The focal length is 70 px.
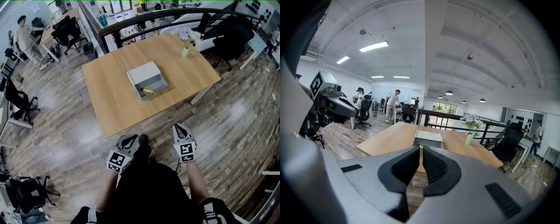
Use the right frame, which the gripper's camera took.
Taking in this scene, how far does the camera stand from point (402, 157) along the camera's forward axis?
2.70 inches

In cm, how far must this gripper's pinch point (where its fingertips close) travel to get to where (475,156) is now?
67.7

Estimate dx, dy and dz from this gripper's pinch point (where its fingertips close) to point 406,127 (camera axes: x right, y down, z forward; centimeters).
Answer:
(-20.6, 14.6, 80.6)

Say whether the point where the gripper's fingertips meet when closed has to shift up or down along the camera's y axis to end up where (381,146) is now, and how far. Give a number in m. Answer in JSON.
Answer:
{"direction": "down", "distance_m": 0.202}

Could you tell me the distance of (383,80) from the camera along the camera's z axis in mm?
4811

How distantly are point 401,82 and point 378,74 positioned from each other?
237.6cm

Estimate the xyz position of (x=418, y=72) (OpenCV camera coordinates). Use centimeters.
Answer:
(-17.0, -307.2, 449.7)

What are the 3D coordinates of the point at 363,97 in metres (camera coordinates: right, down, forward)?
(-1.818, -0.502, 1.670)

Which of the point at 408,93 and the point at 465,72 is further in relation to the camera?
the point at 408,93

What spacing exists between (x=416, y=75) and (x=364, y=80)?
4.363 metres

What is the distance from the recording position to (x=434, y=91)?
228.91 inches

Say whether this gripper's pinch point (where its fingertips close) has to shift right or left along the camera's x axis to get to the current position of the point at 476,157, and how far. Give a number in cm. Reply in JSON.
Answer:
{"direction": "right", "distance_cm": 49.1}

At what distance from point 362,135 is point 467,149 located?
2425 millimetres

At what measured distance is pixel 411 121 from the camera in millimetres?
2595

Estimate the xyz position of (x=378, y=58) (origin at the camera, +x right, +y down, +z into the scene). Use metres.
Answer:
(-2.588, -3.312, 2.913)

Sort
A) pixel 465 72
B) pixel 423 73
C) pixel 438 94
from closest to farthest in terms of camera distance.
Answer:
pixel 465 72 → pixel 423 73 → pixel 438 94

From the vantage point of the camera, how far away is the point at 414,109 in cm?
239.7

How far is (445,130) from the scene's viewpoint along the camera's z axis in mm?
1033

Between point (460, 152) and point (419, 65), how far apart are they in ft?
15.759

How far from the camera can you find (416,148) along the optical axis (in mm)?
99

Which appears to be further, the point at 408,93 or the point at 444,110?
the point at 444,110

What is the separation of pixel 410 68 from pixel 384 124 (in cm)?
406.9

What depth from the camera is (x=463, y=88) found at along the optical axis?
5199 mm

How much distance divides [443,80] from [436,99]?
183.3cm

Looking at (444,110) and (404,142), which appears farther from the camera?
(444,110)

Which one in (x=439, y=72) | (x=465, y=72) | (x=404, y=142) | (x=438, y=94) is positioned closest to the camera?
(x=404, y=142)

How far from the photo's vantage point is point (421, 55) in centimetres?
289.0
